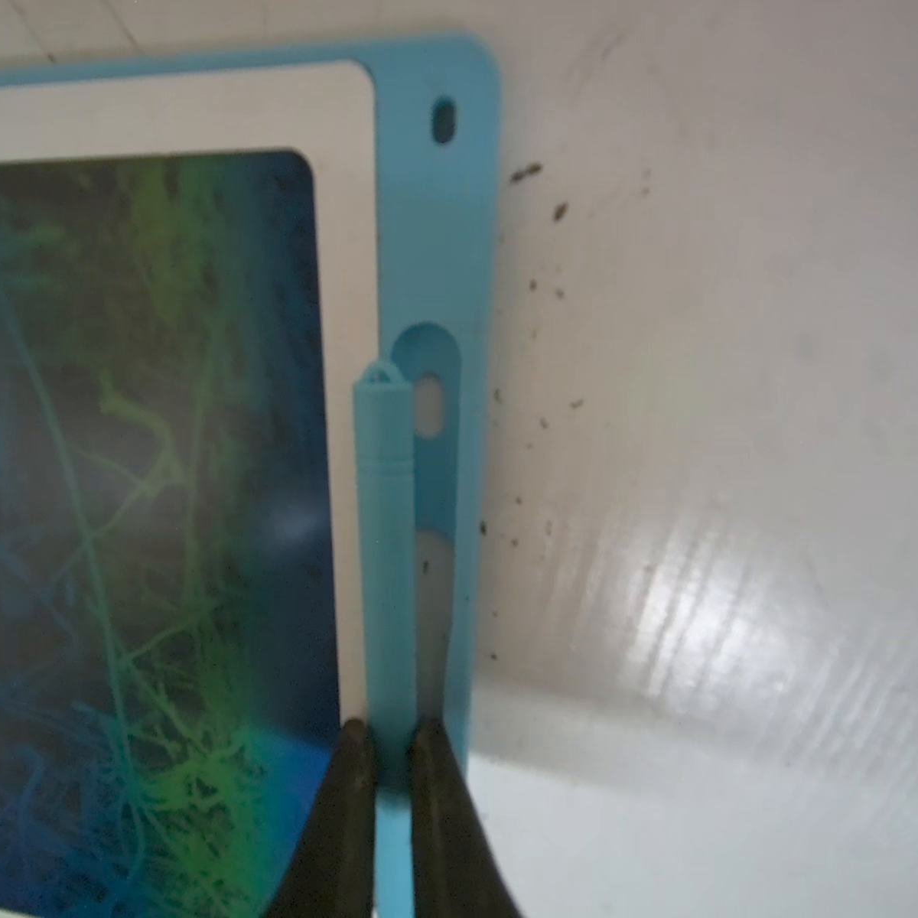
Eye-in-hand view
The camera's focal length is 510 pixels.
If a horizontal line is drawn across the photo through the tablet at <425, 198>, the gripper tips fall below it.
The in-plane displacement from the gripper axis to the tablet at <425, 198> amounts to 0.2 inches right and 3.4 inches up.
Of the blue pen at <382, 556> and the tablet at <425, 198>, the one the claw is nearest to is the blue pen.
